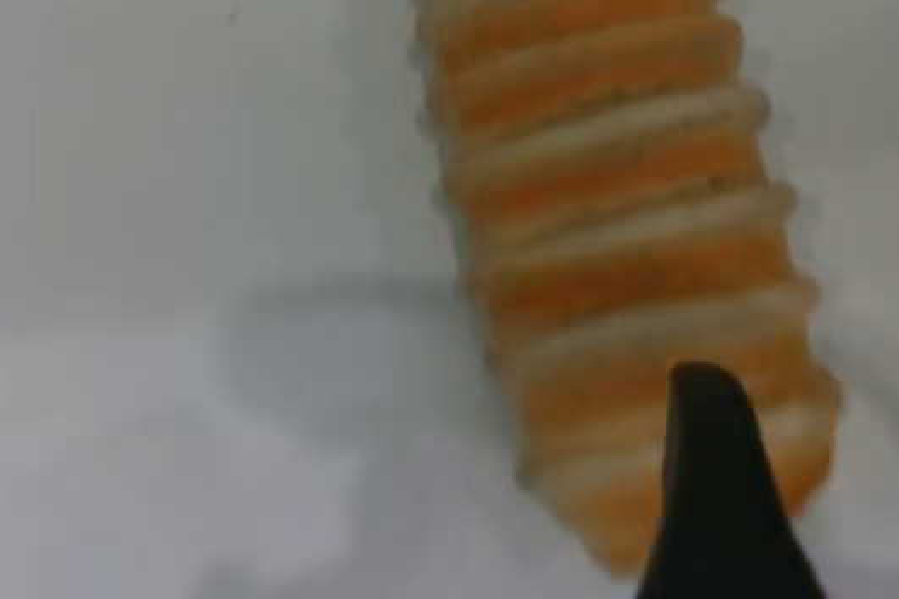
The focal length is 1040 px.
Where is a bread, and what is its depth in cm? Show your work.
Location: (622, 206)
Opposite edges: (460, 212), (757, 130)
Size in pixels = √((757 − 460)² + (212 − 130)²) = 308 px
True size ≈ 5.9 cm
Depth = focal length × true size / size in pixels = 1040 × 5.9 / 308 = 19.9 cm
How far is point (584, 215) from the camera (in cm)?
18.6
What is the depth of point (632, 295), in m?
0.183
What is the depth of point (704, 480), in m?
0.097
